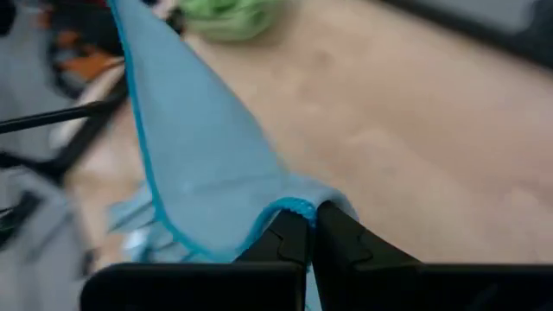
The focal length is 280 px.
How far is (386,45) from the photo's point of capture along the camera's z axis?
0.416 meters

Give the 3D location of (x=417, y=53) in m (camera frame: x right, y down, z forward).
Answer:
(0.199, -0.147, 0.390)

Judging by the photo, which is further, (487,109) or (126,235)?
(126,235)

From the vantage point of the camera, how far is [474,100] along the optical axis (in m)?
0.339

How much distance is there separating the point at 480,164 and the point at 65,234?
0.819 meters

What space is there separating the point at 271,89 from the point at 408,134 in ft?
0.786

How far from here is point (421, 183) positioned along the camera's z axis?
339 mm

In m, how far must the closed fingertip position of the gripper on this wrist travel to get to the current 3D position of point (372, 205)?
0.276

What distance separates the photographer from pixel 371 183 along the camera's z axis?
367 millimetres

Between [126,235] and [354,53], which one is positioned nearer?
[354,53]

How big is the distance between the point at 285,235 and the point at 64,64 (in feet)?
8.570

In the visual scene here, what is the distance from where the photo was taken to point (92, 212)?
0.622 meters

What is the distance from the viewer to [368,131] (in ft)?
1.277

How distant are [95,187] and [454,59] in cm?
74.2

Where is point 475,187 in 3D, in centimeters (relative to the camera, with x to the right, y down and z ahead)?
(22.5, 3.4, 31.3)

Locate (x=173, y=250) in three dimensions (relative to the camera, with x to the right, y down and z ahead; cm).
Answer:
(-17.4, 15.6, 46.4)

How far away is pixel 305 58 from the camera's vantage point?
479 millimetres

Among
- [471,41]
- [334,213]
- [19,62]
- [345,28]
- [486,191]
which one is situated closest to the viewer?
[334,213]

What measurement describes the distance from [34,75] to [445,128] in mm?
3819

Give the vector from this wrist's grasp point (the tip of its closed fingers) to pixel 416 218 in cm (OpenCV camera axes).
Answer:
(15.6, 5.5, 22.1)

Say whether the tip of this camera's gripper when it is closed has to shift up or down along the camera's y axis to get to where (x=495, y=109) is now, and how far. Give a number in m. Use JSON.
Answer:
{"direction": "up", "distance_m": 0.075}

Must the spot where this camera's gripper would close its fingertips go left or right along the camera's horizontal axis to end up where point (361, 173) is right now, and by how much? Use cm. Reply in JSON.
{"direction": "right", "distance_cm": 10.4}

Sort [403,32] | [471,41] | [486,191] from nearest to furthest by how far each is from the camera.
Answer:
[486,191] < [471,41] < [403,32]

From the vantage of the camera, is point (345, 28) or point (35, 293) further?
point (35, 293)

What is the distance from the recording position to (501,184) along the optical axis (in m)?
0.303

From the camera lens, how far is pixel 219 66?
57.2 cm

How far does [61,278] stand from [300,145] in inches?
23.81
